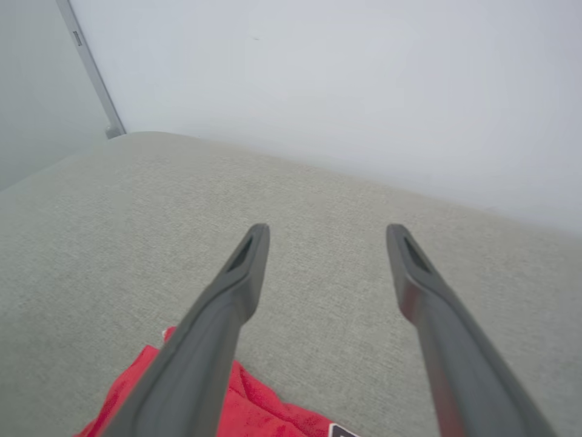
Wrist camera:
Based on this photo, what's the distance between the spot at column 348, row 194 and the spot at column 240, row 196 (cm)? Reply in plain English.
From the spot at column 348, row 194 to the spot at column 240, row 196 it is 15.3 cm.

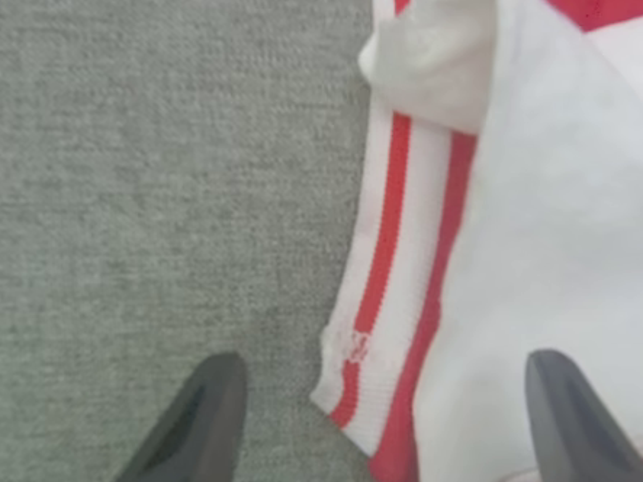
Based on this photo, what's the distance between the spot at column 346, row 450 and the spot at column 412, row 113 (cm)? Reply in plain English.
From the spot at column 346, row 450 to the spot at column 412, row 113 it is 6.3 cm.

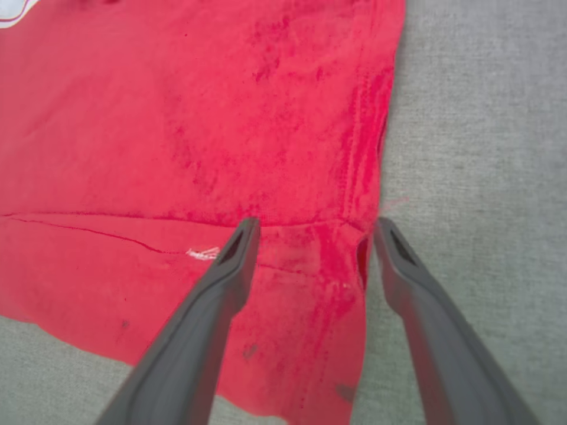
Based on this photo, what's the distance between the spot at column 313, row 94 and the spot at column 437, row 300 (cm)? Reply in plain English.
From the spot at column 313, row 94 to the spot at column 437, row 300 it is 11.7 cm.

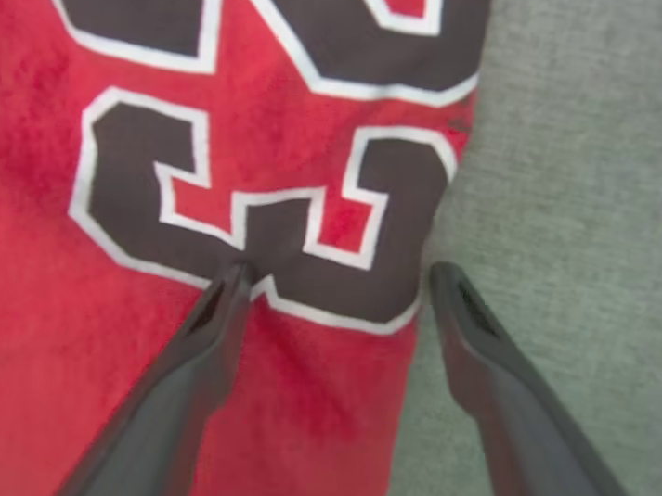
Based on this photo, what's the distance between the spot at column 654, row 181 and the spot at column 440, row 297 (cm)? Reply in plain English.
From the spot at column 654, row 181 to the spot at column 440, row 297 it is 5.1 cm.

